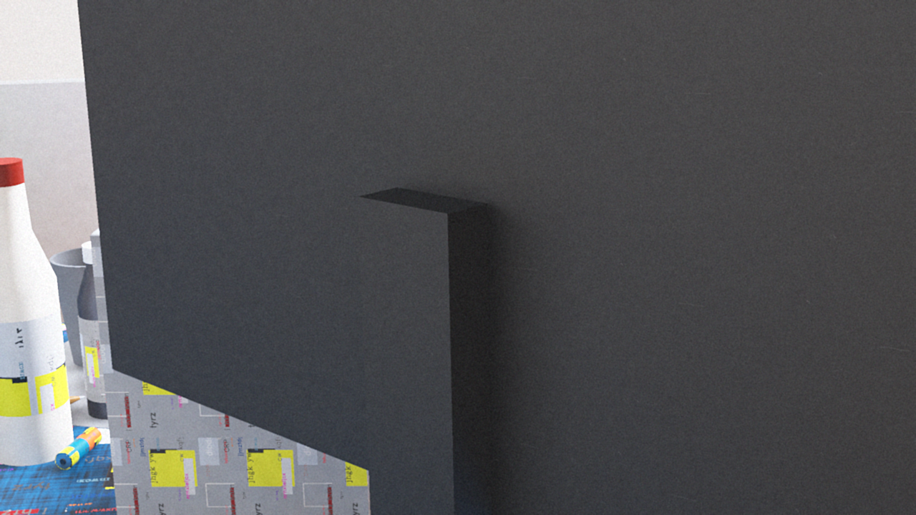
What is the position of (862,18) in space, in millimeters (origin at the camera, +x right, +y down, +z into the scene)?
(133, -78, 417)

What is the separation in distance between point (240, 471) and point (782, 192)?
0.513 meters

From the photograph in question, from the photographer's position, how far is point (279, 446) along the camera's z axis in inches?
33.56

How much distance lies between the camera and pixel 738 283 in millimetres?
470

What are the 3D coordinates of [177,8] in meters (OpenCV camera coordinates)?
(-0.148, -0.131, 0.672)

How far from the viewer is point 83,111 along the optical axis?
11.279 feet

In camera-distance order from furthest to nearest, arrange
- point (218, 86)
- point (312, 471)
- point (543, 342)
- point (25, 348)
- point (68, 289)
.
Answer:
point (68, 289) → point (25, 348) → point (312, 471) → point (218, 86) → point (543, 342)

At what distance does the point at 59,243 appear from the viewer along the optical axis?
3521 millimetres

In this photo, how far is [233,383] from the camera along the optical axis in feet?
2.320

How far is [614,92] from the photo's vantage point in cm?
49.1

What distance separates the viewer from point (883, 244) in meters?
0.428

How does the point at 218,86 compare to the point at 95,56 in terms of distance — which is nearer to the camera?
the point at 218,86

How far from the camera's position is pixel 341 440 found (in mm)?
651

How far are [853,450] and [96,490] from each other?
0.633m

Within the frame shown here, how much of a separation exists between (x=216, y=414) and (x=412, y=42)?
1.241 feet

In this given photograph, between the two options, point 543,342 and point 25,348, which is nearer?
point 543,342

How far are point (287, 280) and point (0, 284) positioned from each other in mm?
377
